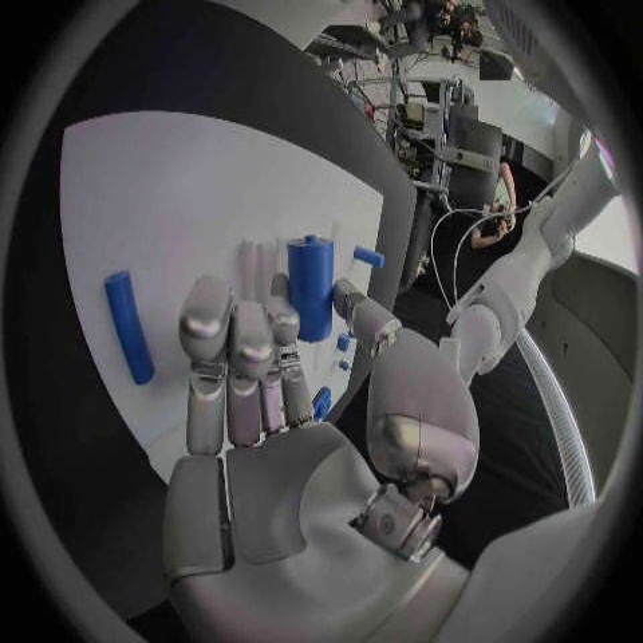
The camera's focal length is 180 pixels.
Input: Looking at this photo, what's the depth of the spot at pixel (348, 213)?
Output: Roughly 21.6 cm
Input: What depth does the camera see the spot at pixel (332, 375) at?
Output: Roughly 34.6 cm
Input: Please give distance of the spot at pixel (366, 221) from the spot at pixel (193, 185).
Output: Roughly 24.7 cm
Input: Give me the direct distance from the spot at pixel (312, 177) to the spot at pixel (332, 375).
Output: Roughly 27.9 cm
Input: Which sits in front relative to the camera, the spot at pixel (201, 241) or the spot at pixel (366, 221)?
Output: The spot at pixel (201, 241)
